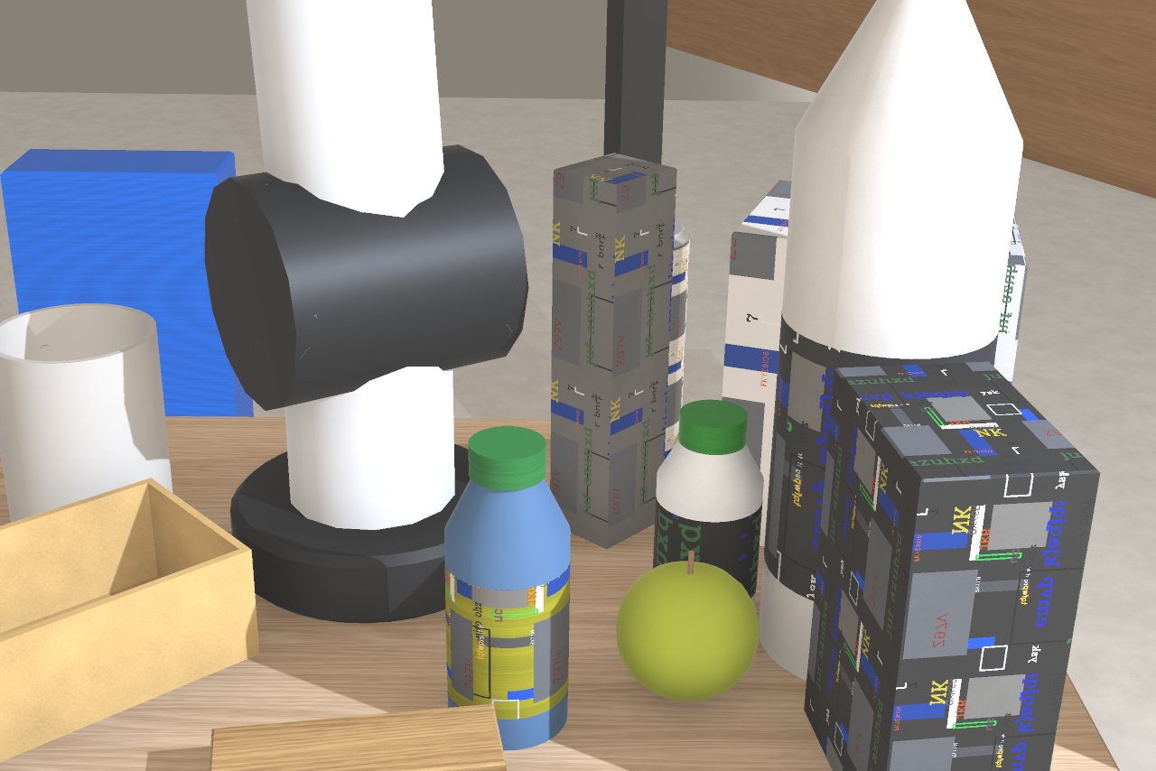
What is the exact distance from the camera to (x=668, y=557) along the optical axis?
2.255ft

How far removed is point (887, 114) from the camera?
570mm

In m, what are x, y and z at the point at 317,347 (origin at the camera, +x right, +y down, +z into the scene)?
(-0.109, -0.016, 0.645)

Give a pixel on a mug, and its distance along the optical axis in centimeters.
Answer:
(79,404), 69.7 centimeters

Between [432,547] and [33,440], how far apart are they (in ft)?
0.619

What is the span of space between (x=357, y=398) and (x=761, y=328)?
193mm

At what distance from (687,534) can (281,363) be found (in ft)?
0.626

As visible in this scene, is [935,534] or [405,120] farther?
[405,120]

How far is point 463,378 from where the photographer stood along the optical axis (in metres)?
2.989

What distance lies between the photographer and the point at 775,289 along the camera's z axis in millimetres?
719

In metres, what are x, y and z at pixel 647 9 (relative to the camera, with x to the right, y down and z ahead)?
(0.088, -0.479, 1.964)

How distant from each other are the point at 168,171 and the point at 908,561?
1556 millimetres

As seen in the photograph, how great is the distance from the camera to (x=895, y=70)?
57.1cm

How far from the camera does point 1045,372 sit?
306.6 centimetres

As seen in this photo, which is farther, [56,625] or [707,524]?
[707,524]

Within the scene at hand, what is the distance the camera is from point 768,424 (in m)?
0.747

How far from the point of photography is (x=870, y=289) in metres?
0.589

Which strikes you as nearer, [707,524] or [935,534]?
[935,534]
